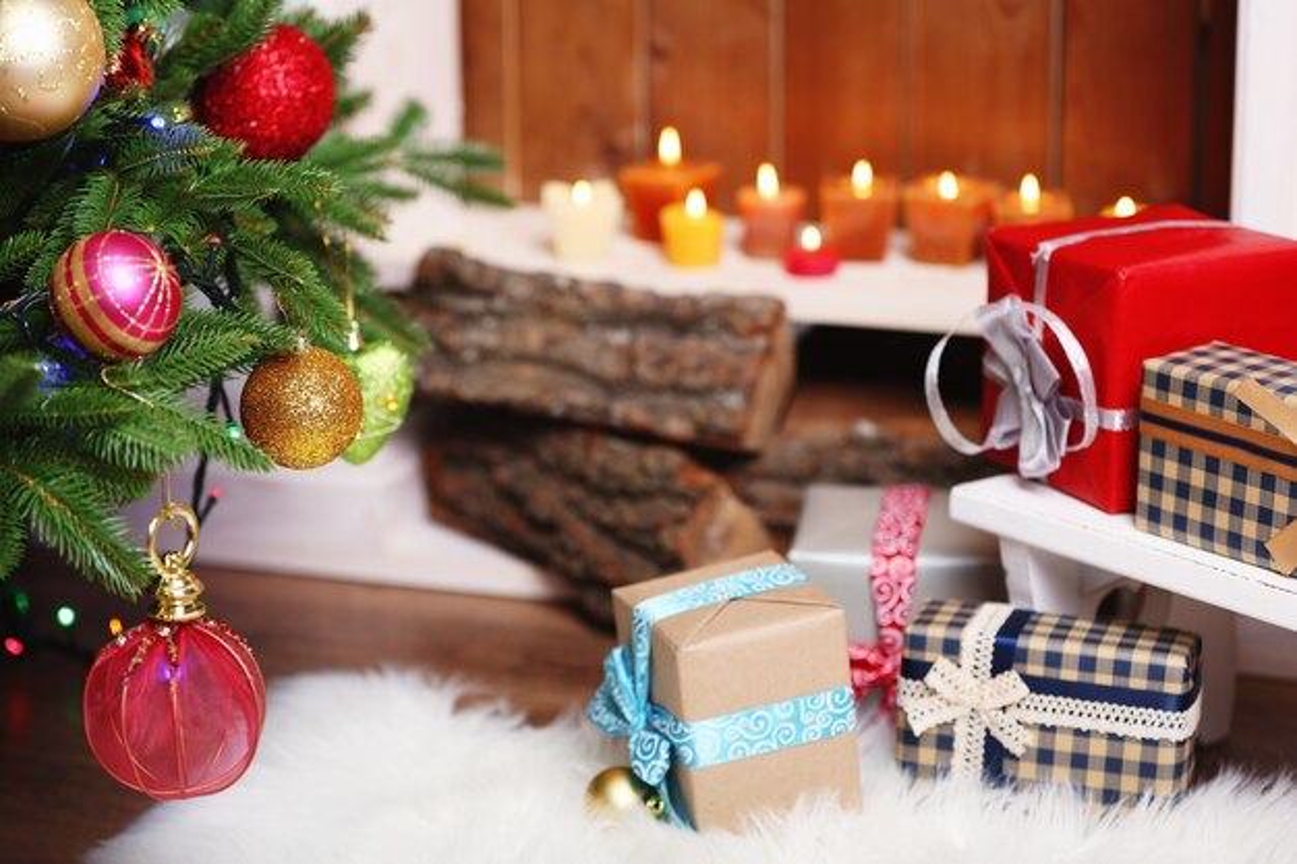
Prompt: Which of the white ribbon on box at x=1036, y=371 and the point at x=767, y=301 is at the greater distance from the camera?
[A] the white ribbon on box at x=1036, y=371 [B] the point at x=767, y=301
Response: B

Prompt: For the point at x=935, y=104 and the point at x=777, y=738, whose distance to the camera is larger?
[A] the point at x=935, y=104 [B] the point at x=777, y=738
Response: A

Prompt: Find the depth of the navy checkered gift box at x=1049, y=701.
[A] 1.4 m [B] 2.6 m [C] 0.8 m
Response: A

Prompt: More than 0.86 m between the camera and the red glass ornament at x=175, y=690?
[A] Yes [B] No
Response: A

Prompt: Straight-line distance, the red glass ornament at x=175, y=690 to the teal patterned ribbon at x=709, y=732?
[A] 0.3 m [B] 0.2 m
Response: A

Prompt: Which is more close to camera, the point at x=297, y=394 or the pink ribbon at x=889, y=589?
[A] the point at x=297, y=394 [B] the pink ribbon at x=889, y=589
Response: A

